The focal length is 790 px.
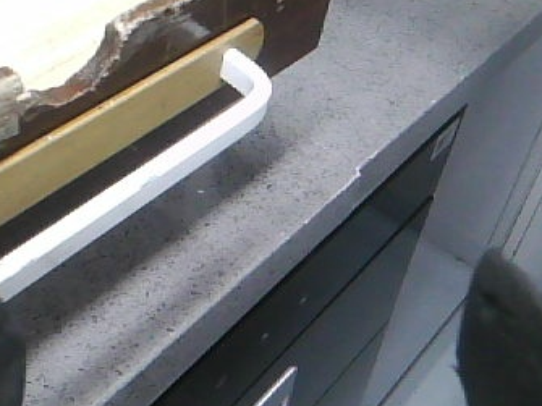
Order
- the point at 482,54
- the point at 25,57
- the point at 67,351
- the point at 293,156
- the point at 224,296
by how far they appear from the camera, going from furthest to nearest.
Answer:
the point at 482,54
the point at 293,156
the point at 224,296
the point at 67,351
the point at 25,57

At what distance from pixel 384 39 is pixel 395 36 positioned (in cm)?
1.1

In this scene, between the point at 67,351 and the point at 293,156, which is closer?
the point at 67,351

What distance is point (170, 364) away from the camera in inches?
16.15

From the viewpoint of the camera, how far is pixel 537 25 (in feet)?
2.11

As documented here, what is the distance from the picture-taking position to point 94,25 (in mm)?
364

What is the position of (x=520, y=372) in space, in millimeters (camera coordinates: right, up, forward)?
(28, -19, 94)

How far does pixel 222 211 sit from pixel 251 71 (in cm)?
15.6

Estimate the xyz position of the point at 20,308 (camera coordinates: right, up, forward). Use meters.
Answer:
(-0.125, -0.052, 0.398)

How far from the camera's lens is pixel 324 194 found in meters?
0.47

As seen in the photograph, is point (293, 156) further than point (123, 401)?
Yes

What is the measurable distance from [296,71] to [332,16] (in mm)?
77

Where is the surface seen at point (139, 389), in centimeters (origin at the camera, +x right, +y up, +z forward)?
(-6.4, -9.0, 39.5)

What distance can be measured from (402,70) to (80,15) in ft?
0.88

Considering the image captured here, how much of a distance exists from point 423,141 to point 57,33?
0.29m

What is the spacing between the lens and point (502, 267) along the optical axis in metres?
0.10

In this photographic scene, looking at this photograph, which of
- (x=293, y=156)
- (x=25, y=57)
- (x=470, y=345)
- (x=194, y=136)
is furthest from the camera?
(x=293, y=156)

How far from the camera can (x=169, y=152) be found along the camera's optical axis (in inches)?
10.89

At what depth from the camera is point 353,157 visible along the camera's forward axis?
0.50 m

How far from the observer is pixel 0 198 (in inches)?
10.05

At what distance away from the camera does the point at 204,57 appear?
11.95 inches

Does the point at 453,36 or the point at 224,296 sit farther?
the point at 453,36

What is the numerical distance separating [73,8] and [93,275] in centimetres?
13.8
